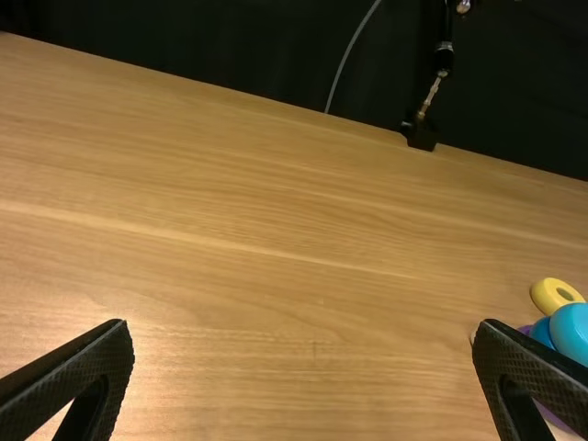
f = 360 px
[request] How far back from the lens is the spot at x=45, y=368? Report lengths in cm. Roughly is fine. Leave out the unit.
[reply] 6
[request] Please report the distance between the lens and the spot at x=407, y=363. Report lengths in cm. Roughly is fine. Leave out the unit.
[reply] 27
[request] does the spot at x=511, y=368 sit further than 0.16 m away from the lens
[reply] no
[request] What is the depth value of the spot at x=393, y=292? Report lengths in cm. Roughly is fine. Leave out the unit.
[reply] 32
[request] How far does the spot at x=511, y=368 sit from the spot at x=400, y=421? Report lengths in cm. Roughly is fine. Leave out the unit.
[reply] 19
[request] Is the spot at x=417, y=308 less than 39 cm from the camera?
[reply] yes
